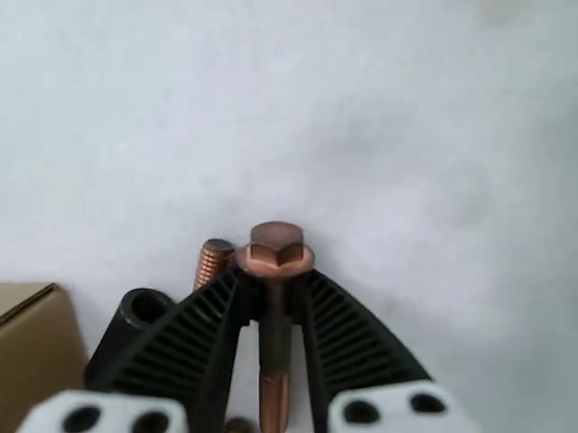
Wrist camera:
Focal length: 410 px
> i need the depth for the copper bolt @ (275, 256)
It's 0.107 m away.
> i need the depth for the spot at pixel (7, 377)
It's 0.113 m away.
> i need the depth for the spot at pixel (427, 251)
It's 0.113 m away.
